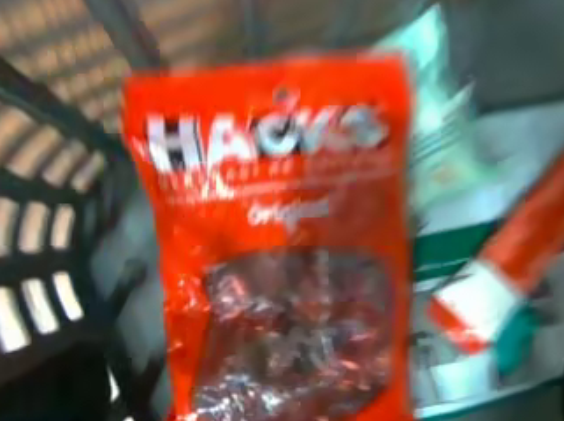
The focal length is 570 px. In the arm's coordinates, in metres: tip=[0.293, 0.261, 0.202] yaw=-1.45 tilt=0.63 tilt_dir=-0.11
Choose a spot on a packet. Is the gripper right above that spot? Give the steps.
Packet: pixel (267, 142)
Going straight down, the gripper lands at: (275, 308)
Gap right in the picture ≈ -0.005 m
Gap up in the picture ≈ 0.060 m
Picture right, in the arm's axes = (cos(yaw), sin(yaw)) = (cos(-1.45), sin(-1.45)) = (0.121, -0.993)
Picture up, in the arm's axes = (-sin(yaw), cos(yaw)) = (0.993, 0.121)
Move = gap right × picture right + gap up × picture up = -0.005 × (0.121, -0.993) + 0.060 × (0.993, 0.121) = (0.059, 0.012) m
Target = tip + move = (0.293, 0.261) + (0.059, 0.012) = (0.352, 0.273) m
Length of the move = √(0.059² + 0.012²) = 0.060 m
Lined up (within 0.02 m)? 0.060 ≥ 0.02, so no
